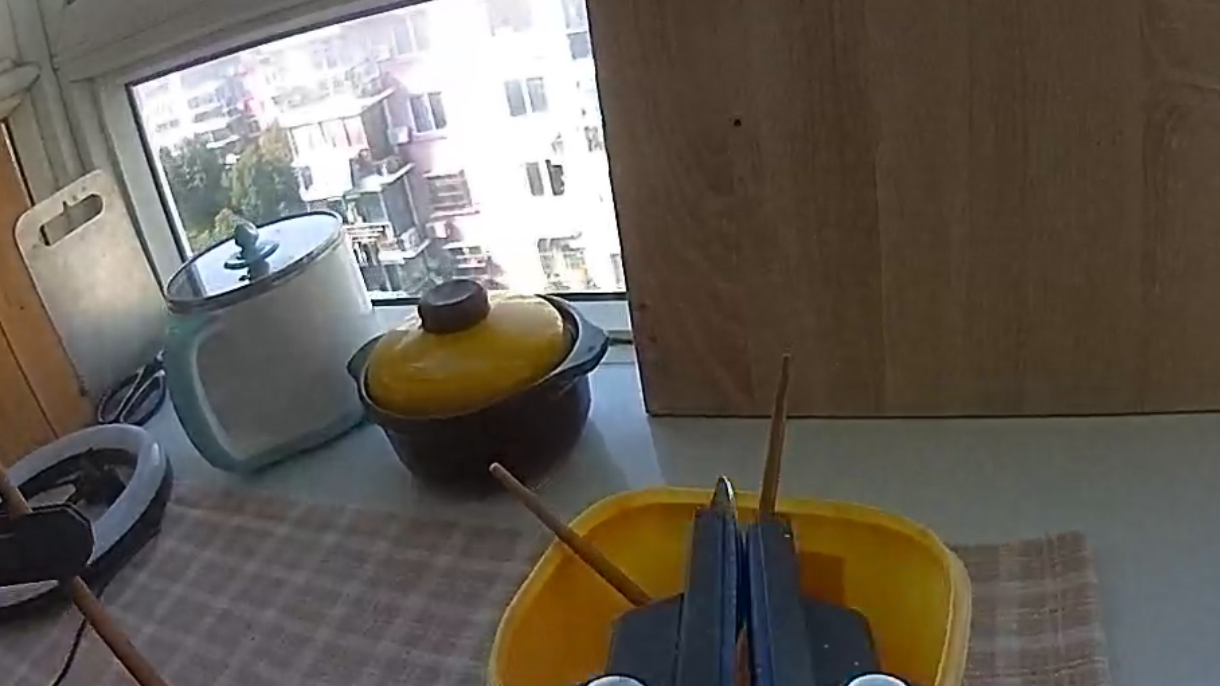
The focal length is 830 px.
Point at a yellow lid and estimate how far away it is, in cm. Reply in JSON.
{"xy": [473, 348], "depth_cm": 52.6}
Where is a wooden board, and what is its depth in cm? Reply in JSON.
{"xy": [1003, 94], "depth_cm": 46.2}
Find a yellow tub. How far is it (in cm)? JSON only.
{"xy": [868, 560], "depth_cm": 28.9}
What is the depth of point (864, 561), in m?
0.290
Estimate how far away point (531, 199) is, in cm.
70.6
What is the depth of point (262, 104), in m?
0.708
